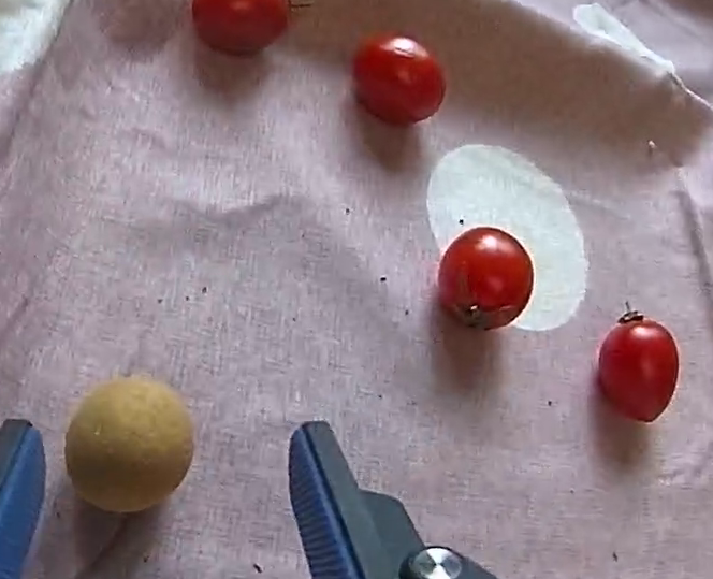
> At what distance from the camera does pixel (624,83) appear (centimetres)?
Roughly 25.0cm.
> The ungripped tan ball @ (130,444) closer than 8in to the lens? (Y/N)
Y.
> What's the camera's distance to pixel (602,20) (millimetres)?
Roughly 326mm.
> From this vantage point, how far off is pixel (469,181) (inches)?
Roughly 8.5in.
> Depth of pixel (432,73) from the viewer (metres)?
Roughly 0.200m.
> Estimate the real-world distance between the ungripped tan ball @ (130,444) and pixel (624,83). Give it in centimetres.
Roughly 23.6cm.
